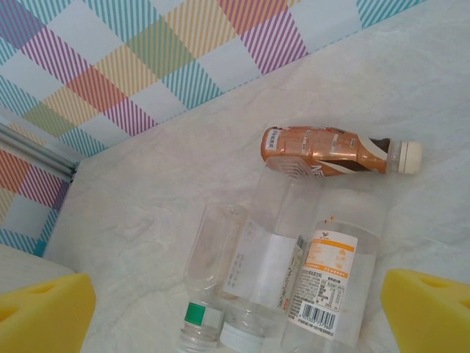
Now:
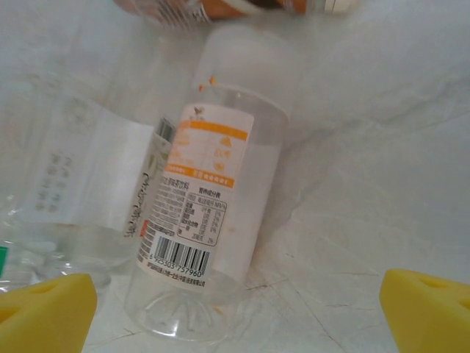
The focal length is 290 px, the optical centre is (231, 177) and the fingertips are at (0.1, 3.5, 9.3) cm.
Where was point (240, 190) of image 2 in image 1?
[352, 280]
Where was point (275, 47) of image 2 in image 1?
[368, 201]
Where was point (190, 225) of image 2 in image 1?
[323, 298]
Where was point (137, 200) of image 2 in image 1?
[285, 284]
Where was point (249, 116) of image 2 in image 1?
[355, 238]
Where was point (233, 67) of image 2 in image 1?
[344, 211]
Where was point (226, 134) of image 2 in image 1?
[342, 248]
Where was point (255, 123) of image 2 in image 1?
[358, 242]
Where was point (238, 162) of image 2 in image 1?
[349, 263]
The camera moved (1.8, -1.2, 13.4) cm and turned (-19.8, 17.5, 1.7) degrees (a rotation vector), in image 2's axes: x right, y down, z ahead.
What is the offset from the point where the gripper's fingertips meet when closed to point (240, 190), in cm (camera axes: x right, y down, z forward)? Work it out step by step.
Same point in image 1: (352, 280)
Lens distortion: small
With the camera's turn undone = (352, 280) rotated by (19.8, -17.5, -1.7) degrees = (254, 170)
Parallax in y = 170 - 190 = -20 px
Pixels from centre = 170 - 177 = -7 px
Depth = (focal length × move down - pixels from centre × move ahead) / parallax = (290 × (-1.2) - (-7) × 13.4) / (-20) = (-348 - (-93.8)) / (-20) = -254.2 / (-20) = 12.7 cm
Right of the camera = (x - centre x) × depth / focal length = (240 - 231) × 12.7 / 290 = 0.4 cm
Down from the camera = (y - centre y) × depth / focal length = (190 - 177) × 12.7 / 290 = 0.6 cm
From the fingertips = (right, down, depth) - fingertips = (0.4, 0.6, 12.7) - (0.1, 3.5, 9.3) = (0.3, -2.9, 3.4) cm
Between the fingers? no
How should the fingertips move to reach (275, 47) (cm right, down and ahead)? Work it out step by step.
Same point in image 1: (368, 201)
Lens distortion: small
With the camera's turn undone = (368, 201) rotated by (19.8, -17.5, -1.7) degrees = (272, 98)
Parallax in y = 98 - 47 = 51 px
Pixels from centre = 98 - 177 = -79 px
Depth = (focal length × move down - pixels from centre × move ahead) / parallax = (290 × (-1.2) - (-79) × 13.4) / 51 = (-348 - (-1058.6)) / 51 = 710.6 / 51 = 13.9 cm
Right of the camera = (x - centre x) × depth / focal length = (275 - 231) × 13.9 / 290 = 2.1 cm
Down from the camera = (y - centre y) × depth / focal length = (47 - 177) × 13.9 / 290 = -6.2 cm
From the fingertips = (right, down, depth) - fingertips = (2.1, -6.2, 13.9) - (0.1, 3.5, 9.3) = (2.0, -9.7, 4.6) cm
Between the fingers? no
